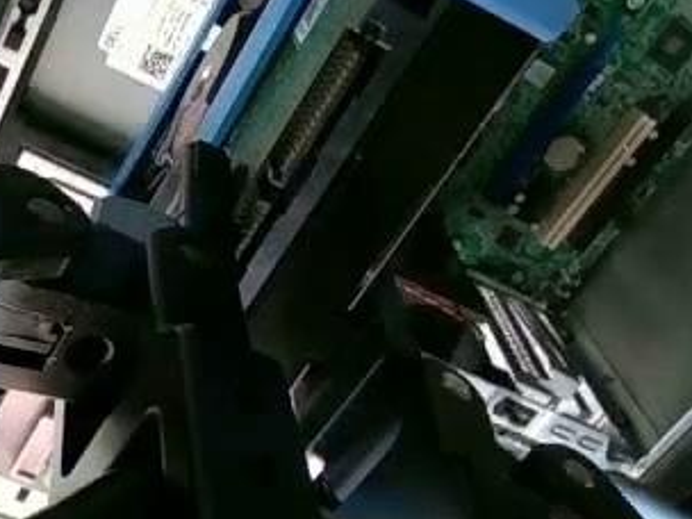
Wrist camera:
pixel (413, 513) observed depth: 0.11 m
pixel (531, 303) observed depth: 0.54 m
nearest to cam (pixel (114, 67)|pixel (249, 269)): pixel (249, 269)
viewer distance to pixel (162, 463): 0.09 m
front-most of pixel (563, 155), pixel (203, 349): pixel (203, 349)
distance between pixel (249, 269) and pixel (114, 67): 0.19 m
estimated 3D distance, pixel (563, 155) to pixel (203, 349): 0.43 m
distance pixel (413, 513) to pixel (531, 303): 0.44 m
